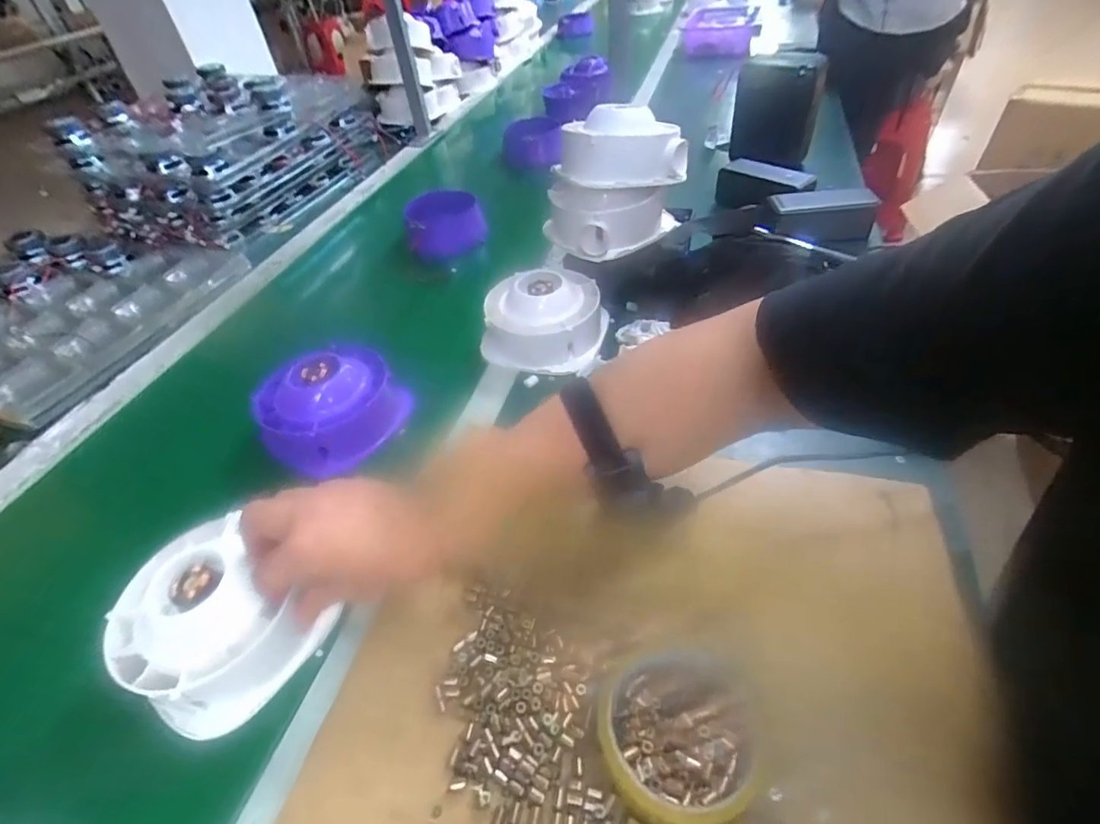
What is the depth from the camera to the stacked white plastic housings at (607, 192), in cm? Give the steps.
Opposite edges: (609, 104), (609, 259)
Real span across the view ≈ 17.3 cm
Apparent span = 259 − 104 = 155 px
Focal length ≈ 510 px
Distance from the camera = focal length × real span / apparent span = 510 × 17.3 / 155 = 56.9 cm
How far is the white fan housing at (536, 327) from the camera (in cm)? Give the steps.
Opposite edges: (484, 321), (608, 321)
Real span across the view ≈ 14.0 cm
Apparent span = 608 − 484 = 124 px
Distance from the camera = focal length × real span / apparent span = 510 × 14.0 / 124 = 57.6 cm
